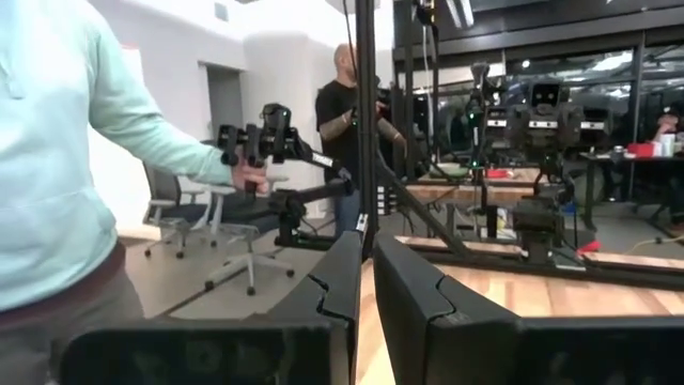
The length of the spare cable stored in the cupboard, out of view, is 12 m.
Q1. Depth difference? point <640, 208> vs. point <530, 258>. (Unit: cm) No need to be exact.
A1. around 328 centimetres

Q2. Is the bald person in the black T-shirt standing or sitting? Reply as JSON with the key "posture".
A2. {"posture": "standing"}

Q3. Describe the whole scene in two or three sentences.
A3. Two black gripper fingers point into an indoor workspace with a light wooden tabletop, black metal framing and robotic equipment. A person in a pale mint top is close by on the left, and a person in a black T-shirt is further back. Office chairs stand by a white wall, and dark windows line the right side of the room.

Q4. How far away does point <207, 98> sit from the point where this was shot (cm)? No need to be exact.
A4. around 448 centimetres

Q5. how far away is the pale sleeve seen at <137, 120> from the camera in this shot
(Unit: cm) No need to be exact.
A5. around 62 centimetres

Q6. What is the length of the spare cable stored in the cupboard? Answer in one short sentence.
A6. The spare cable is 12 m long.

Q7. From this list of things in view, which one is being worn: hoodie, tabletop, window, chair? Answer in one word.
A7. Hoodie

